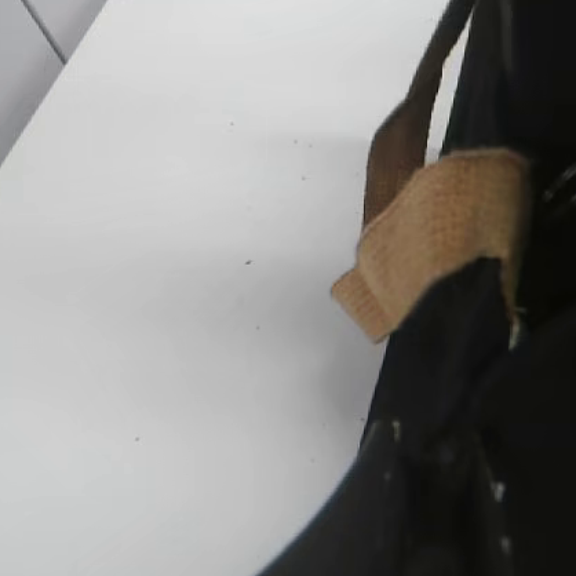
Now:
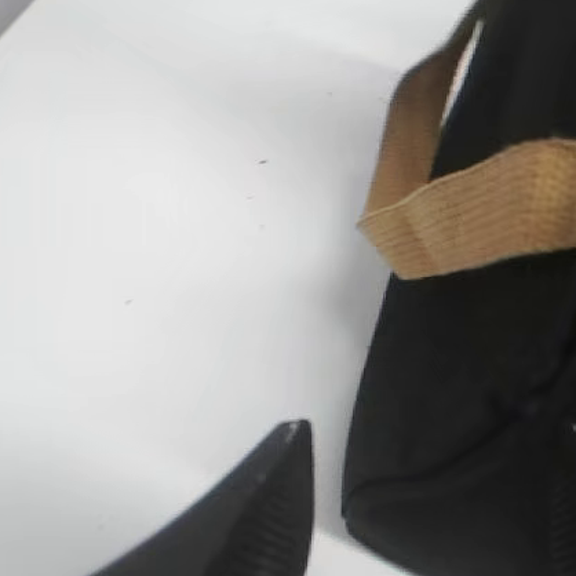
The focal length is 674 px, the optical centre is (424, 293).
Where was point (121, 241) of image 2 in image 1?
[120, 363]
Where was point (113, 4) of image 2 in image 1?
[78, 134]
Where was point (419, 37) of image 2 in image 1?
[379, 97]
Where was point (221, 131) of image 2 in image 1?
[201, 232]
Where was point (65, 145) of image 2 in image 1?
[51, 279]
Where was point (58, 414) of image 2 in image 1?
[81, 556]
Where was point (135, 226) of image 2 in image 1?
[131, 345]
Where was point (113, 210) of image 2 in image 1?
[107, 333]
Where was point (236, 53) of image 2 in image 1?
[203, 153]
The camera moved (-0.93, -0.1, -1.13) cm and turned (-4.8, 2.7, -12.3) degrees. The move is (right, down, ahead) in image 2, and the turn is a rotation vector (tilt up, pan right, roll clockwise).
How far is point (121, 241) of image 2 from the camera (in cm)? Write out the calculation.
Same point in image 1: (120, 363)
Lens distortion: small
Corrected for the turn = (120, 363) rotated by (4.8, -2.7, 12.3) degrees = (79, 237)
Disparity in x = 79 − 121 = -42 px
Pixels from centre = 79 − 424 = -345 px
Depth = (focal length × move right − pixels from centre × move ahead) ÷ disparity = (674 × (-0.93) − (-345) × (-1.13)) ÷ (-42) = (-626.82 − 389.85) ÷ (-42) = -1016.67 ÷ (-42) = 24.2 cm
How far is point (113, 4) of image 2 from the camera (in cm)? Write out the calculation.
Same point in image 1: (78, 134)
Lens distortion: small
Corrected for the turn = (78, 134) rotated by (4.8, -2.7, 12.3) degrees = (77, -10)
Disparity in x = 77 − 113 = -36 px
Pixels from centre = 77 − 424 = -347 px
Depth = (focal length × move right − pixels from centre × move ahead) ÷ disparity = (674 × (-0.93) − (-347) × (-1.13)) ÷ (-36) = (-626.82 − 392.11) ÷ (-36) = -1018.93 ÷ (-36) = 28.3 cm
